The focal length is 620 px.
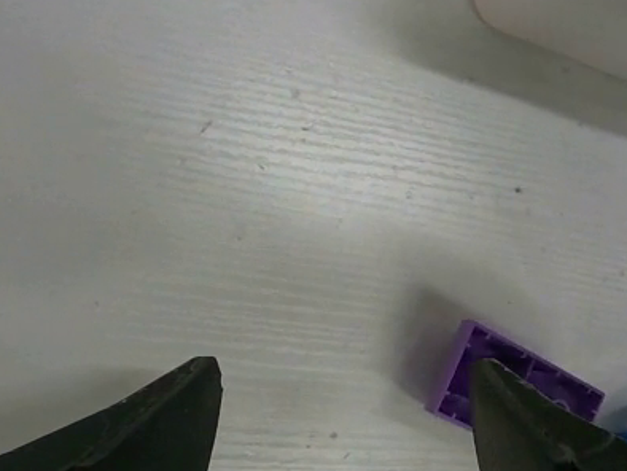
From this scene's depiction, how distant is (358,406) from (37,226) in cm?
10.7

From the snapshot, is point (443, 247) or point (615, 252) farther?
point (615, 252)

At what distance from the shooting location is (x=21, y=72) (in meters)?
0.170

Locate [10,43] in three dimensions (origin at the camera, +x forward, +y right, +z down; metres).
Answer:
(0.169, -0.075, -0.047)

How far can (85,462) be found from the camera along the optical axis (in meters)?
0.084

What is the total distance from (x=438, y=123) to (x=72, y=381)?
13.6cm

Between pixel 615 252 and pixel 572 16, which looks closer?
pixel 572 16

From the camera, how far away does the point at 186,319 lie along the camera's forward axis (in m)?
0.181

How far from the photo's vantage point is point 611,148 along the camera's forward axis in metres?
0.233

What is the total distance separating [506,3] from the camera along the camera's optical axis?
0.627ft

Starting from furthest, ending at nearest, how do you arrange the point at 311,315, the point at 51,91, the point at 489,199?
the point at 489,199, the point at 311,315, the point at 51,91

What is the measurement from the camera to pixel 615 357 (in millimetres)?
233

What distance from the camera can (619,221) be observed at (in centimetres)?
23.5

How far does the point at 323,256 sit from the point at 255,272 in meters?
0.022

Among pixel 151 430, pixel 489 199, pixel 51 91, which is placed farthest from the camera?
pixel 489 199

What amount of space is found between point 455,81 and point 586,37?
0.043m

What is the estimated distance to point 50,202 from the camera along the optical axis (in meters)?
0.171

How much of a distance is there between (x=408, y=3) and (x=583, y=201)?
3.79 inches

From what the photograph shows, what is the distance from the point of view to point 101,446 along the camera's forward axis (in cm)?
9.1

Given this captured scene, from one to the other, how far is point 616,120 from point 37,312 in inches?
8.27

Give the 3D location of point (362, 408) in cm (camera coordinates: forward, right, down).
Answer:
(19.8, 1.6, 5.6)

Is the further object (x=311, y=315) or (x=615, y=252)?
(x=615, y=252)

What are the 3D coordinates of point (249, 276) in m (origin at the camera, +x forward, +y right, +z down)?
(0.187, -0.019, 0.012)
